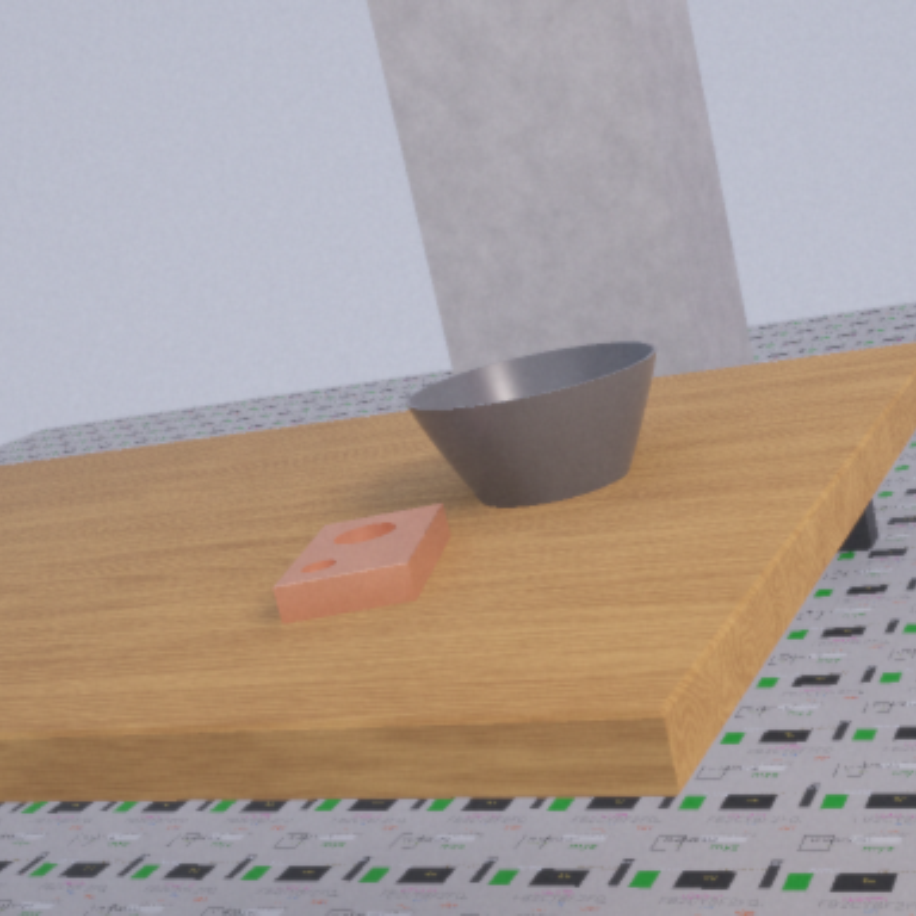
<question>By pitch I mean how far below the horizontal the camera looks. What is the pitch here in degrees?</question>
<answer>12</answer>
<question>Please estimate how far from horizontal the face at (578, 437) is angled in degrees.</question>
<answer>66</answer>
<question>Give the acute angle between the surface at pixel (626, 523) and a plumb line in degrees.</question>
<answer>90</answer>
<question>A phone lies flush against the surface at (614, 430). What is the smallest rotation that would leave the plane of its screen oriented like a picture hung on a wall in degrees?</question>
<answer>25</answer>
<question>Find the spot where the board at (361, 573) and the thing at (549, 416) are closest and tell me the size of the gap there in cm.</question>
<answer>3.1</answer>
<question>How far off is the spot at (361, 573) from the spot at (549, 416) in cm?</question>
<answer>13.4</answer>
